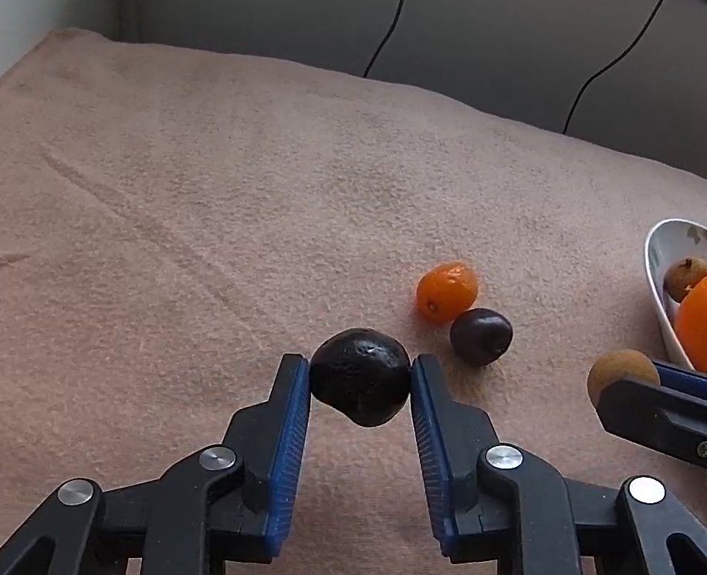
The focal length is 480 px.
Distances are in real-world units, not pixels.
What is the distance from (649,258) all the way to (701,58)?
1.380 ft

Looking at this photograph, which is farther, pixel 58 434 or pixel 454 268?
pixel 454 268

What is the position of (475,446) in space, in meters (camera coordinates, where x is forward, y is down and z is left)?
(0.087, 0.031, -0.024)

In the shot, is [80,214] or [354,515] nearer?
[354,515]

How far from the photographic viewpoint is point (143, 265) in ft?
0.577

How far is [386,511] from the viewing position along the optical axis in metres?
0.143

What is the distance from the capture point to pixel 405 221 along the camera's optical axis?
231 millimetres

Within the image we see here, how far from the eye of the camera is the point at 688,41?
399 mm

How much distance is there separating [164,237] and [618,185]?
32.1 centimetres

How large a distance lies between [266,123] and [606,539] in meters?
0.247

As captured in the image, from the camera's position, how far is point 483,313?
182 millimetres

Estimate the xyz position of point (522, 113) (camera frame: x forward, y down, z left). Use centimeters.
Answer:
(47.6, -19.0, -18.7)

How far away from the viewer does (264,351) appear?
169mm

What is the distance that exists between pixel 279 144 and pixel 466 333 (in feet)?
0.460

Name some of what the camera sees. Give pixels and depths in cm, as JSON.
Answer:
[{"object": "black fruit", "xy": [360, 377], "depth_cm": 12.0}]

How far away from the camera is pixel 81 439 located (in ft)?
0.421

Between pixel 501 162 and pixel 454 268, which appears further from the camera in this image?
pixel 501 162

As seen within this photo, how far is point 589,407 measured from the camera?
0.620ft
